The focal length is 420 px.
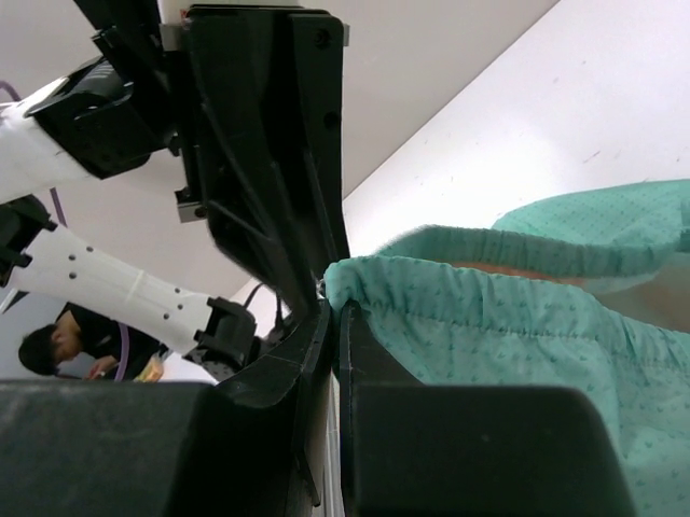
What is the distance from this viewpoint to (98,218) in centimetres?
73.8

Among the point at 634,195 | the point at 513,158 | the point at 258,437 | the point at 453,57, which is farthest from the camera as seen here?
the point at 453,57

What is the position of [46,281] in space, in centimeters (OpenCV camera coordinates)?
(-30.8, 2.6, 41.9)

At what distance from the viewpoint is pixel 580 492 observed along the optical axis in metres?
0.029

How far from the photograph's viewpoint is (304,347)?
0.323 ft

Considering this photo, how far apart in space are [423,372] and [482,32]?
2.054ft

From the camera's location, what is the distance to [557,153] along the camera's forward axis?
0.446 metres

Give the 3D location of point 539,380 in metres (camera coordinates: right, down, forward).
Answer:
(0.070, 0.047, 0.159)

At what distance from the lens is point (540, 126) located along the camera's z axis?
487mm

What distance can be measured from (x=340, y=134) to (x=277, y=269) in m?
0.064

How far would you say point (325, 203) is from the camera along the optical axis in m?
0.177

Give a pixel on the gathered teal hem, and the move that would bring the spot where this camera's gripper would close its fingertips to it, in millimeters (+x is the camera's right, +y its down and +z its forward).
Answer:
(539,324), offset (78, 8, 15)

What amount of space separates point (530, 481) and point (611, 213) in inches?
13.06

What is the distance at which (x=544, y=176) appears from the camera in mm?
441

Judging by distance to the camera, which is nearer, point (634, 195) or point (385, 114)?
point (634, 195)

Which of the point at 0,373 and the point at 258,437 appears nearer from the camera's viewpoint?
the point at 258,437

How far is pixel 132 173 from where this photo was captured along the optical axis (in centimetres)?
69.3

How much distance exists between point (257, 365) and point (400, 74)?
0.642 m
